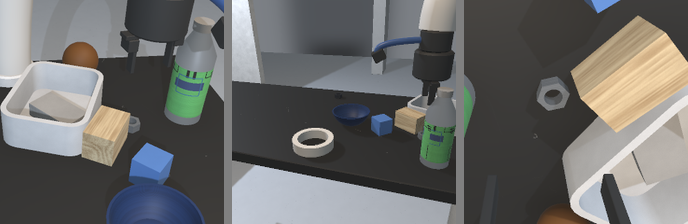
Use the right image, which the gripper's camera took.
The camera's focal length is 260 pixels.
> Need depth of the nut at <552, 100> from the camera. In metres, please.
0.237
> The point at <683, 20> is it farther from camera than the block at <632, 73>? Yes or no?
Yes
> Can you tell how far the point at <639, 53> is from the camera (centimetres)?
18.1
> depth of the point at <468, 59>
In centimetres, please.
20.5
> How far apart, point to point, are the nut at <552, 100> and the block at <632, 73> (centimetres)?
7.9
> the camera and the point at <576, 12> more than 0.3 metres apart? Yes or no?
No
